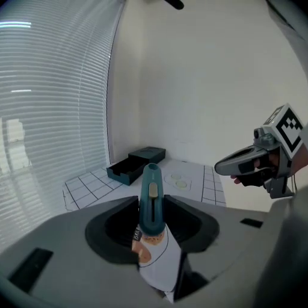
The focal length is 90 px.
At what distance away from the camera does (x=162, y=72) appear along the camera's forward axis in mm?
526

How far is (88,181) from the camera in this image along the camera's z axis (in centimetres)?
33.5

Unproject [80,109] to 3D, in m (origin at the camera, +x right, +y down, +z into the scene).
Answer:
(-0.354, -0.217, 0.339)

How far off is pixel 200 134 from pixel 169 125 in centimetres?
21.6

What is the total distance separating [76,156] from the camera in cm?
36.0

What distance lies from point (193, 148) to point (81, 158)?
25.89 inches

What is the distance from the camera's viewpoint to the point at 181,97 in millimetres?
527

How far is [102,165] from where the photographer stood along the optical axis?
0.50 metres

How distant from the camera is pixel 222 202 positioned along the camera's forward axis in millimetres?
255

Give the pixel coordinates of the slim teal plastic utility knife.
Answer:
(152, 198)

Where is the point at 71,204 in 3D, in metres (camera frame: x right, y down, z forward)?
(-0.264, 0.166, 0.208)

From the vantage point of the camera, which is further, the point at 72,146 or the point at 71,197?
the point at 72,146

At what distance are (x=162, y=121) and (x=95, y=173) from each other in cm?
53.5

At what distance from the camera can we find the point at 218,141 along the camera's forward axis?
19.29 inches

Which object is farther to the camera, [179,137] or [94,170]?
[179,137]

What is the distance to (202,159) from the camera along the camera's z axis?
556 millimetres

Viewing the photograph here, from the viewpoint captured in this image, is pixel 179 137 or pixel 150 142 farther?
pixel 150 142

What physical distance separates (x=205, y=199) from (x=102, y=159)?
0.56m
